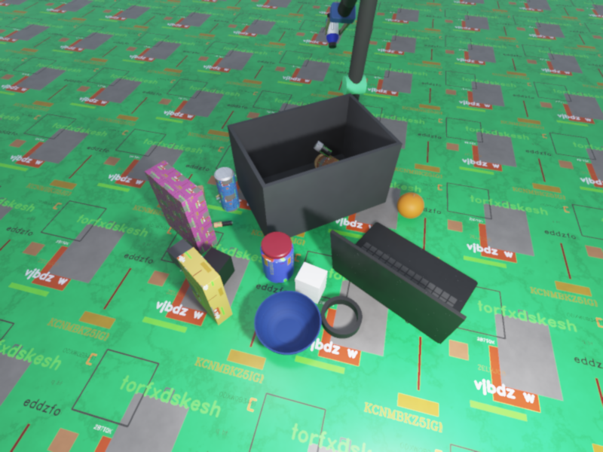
A straight line from the spot at column 262, row 336 to the laptop seen at column 399, row 286 would be 313 mm long.
The estimated depth of the laptop seen at column 399, row 286 from the camera is 715 mm.
The jar seen at column 277, row 257 appears at a camera distance of 800 mm.
Measured from the camera, the spot at column 262, row 336 is 774 mm away.
The range offset of the spot at column 365, row 233 beyond the spot at column 333, row 257 is 131 mm.
